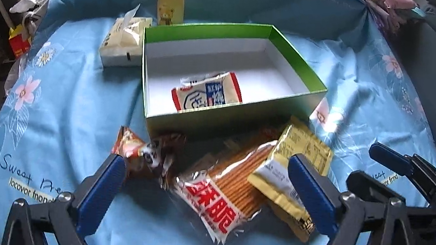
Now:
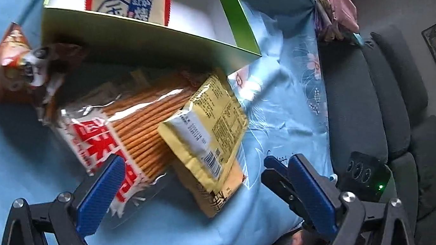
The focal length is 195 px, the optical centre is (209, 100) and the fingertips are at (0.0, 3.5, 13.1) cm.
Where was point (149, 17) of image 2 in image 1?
[224, 97]
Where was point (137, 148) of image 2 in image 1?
[235, 194]
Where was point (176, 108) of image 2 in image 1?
[262, 160]
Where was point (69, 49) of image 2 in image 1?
[172, 138]
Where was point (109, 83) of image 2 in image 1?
[209, 153]
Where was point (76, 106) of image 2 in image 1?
[187, 174]
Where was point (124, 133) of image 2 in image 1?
[224, 186]
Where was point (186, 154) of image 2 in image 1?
[274, 193]
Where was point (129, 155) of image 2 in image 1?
[229, 200]
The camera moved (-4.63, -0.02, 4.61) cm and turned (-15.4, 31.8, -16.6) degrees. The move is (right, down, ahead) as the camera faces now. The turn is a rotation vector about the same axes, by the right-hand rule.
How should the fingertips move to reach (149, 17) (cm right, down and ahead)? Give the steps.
Same point in image 1: (224, 97)
Lens distortion: too large to triangulate
Estimated depth ~ 18.4 cm
Right of the camera ~ -6.3 cm
Down from the camera ~ -8.7 cm
Offset = (right, down, depth) - fingertips = (-6.3, -8.7, 18.4) - (0.0, 3.5, 13.1) = (-6.3, -12.2, 5.3) cm
Between the fingers? no
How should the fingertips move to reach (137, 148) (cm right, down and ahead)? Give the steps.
Same point in image 1: (235, 194)
Lens distortion: too large to triangulate
Estimated depth ~ 14.0 cm
Right of the camera ~ -5.6 cm
Down from the camera ~ 3.7 cm
Offset = (right, down, depth) - fingertips = (-5.6, 3.7, 14.0) - (0.0, 3.5, 13.1) = (-5.6, 0.2, 0.9) cm
Between the fingers? no
